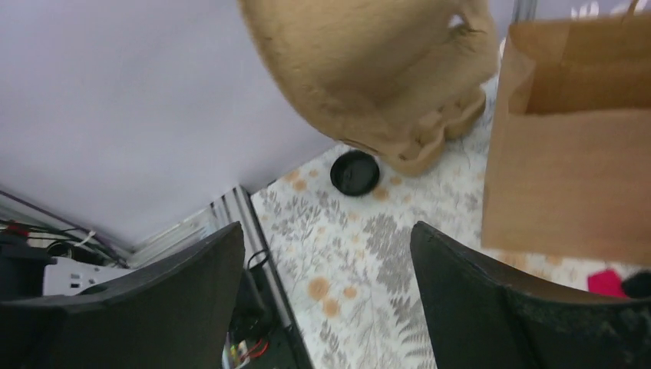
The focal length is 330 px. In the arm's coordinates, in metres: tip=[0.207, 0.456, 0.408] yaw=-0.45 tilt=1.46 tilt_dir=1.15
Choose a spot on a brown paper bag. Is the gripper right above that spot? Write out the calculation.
Brown paper bag: pixel (568, 186)
Spot straight below the gripper: (421, 347)
Error right in the image ≈ 0.180 m
Error up in the image ≈ 0.114 m
Image right, in the arm's axes = (cos(yaw), sin(yaw)) = (cos(-0.45), sin(-0.45)) = (0.900, -0.435)
Image up, in the arm's axes = (-sin(yaw), cos(yaw)) = (0.435, 0.900)
Move = error right × image right + error up × image up = 0.180 × (0.900, -0.435) + 0.114 × (0.435, 0.900) = (0.212, 0.024) m
New position = tip + move = (0.207, 0.456) + (0.212, 0.024) = (0.419, 0.480) m
Distance to move = √(0.212² + 0.024²) = 0.213 m
Lined up (within 0.02 m)? 0.213 ≥ 0.02, so no
